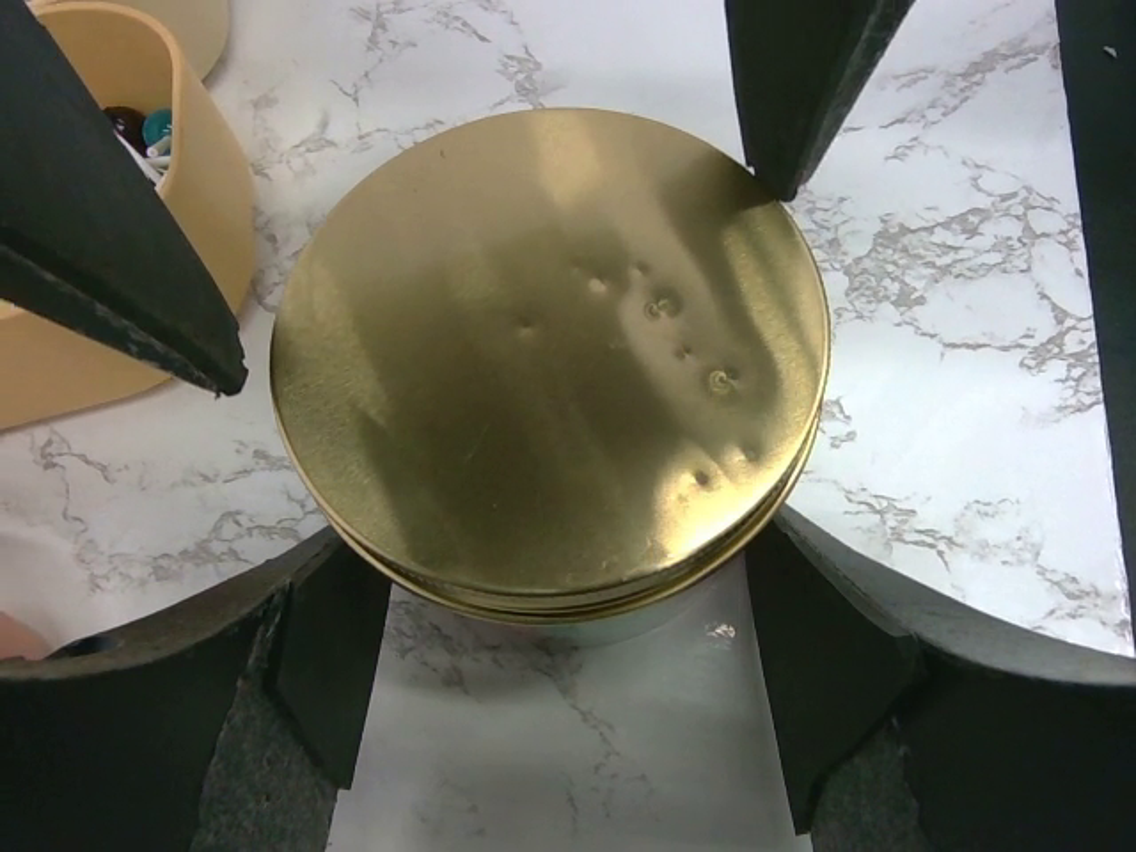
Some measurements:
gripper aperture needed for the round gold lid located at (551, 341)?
around 7.9 centimetres
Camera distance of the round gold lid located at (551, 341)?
around 10.0 centimetres
